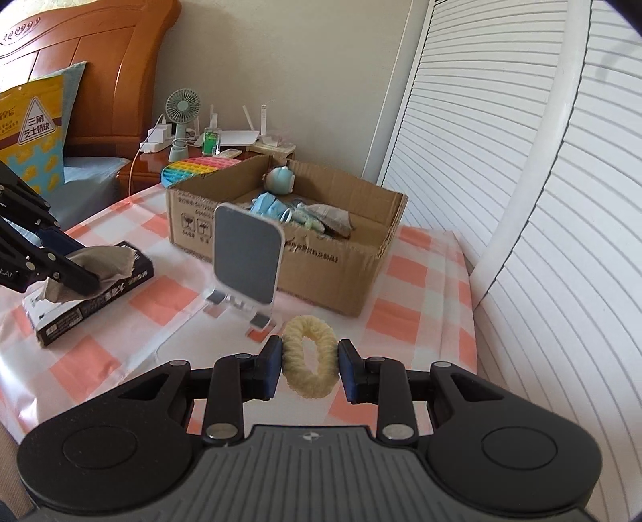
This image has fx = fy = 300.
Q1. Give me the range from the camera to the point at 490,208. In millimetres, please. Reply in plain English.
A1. From the lens, the point at 490,208 is about 451 millimeters away.

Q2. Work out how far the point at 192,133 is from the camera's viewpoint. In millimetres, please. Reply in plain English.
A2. The z-distance from the camera to the point at 192,133 is 736 millimeters.

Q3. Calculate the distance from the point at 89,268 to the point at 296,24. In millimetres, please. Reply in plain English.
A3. Measured point to point, the point at 89,268 and the point at 296,24 are 1030 millimeters apart.

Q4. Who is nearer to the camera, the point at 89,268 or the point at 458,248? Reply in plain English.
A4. Of the point at 89,268 and the point at 458,248, the one in front from the camera's view is the point at 89,268.

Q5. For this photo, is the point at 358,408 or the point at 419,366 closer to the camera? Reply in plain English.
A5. Measured from the camera, the closer of the point at 358,408 and the point at 419,366 is the point at 358,408.

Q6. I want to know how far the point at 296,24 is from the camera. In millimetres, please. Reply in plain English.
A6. The camera's distance to the point at 296,24 comes out to 749 millimeters.

